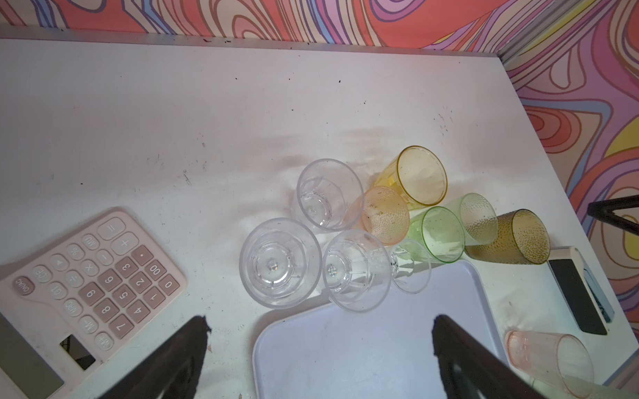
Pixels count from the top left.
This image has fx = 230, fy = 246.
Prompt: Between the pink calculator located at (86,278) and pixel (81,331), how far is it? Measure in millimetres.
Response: about 46 millimetres

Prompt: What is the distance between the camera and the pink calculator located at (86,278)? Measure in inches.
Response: about 9.3 inches

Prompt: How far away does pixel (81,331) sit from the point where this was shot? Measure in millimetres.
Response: about 223 millimetres

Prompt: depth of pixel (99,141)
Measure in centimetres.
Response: about 29.2 centimetres

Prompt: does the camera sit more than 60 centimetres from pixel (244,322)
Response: no

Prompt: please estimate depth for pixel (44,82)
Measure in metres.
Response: about 0.291 metres

